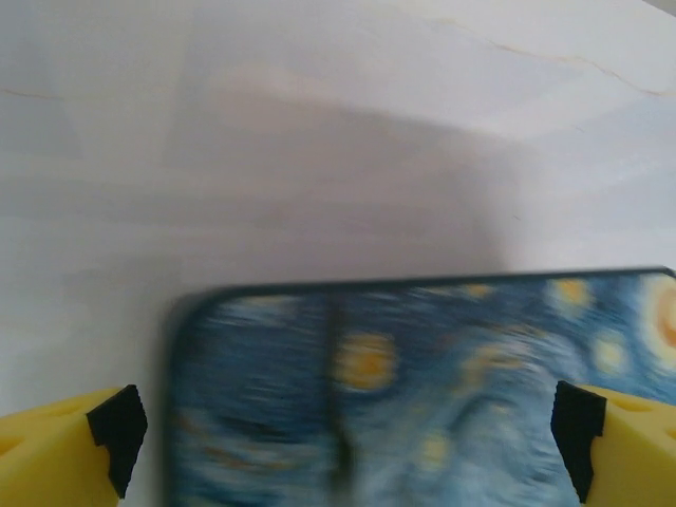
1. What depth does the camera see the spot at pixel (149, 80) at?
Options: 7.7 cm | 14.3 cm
14.3 cm
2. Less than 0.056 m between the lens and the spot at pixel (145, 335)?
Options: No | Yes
No
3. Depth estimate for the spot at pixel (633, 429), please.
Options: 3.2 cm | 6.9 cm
6.9 cm
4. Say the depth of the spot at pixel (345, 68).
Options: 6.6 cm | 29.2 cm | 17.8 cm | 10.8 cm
17.8 cm
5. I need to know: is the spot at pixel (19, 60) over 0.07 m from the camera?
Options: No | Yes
Yes
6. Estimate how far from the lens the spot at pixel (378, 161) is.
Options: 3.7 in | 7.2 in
7.2 in
